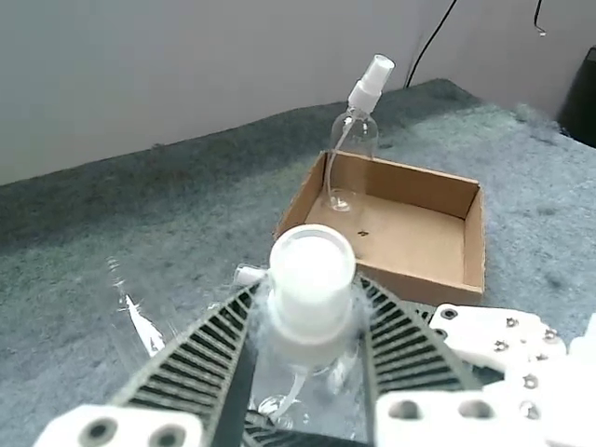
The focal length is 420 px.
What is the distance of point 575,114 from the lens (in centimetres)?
102.5

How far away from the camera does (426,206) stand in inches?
16.29

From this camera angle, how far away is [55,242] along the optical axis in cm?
35.4

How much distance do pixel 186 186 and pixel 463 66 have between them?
552 mm

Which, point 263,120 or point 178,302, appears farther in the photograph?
point 263,120

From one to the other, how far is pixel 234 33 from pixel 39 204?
0.265 m

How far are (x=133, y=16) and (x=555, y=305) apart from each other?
0.449m

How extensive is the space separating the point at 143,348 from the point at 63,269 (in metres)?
0.106

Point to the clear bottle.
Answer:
(295, 396)

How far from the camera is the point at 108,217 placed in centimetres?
38.2

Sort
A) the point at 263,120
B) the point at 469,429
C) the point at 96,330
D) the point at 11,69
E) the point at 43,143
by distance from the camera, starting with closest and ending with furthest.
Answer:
the point at 469,429 < the point at 96,330 < the point at 11,69 < the point at 43,143 < the point at 263,120

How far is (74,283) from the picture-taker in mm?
322

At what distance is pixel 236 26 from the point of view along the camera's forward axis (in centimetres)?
46.1

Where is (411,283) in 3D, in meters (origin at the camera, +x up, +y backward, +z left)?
(-0.043, -0.294, -0.079)

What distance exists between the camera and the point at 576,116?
1027mm

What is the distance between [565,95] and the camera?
3.349 ft

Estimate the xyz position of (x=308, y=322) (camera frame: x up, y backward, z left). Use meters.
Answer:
(-0.024, -0.102, -0.003)

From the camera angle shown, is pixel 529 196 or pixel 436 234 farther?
pixel 529 196
